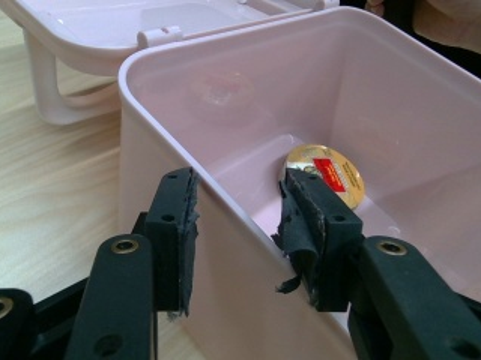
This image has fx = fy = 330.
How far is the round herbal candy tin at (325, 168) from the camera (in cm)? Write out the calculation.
Physical size ≈ 6.8 cm
Opposite edges: (294, 148), (364, 192)
Size in the image = √((364 − 294)² + (192 − 148)²) = 83 px
Depth = focal length × physical size ÷ size in the image = 330 × 6.8 ÷ 83 = 27.0 cm
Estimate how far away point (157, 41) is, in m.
0.131
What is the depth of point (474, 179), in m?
0.228
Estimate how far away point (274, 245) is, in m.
0.082
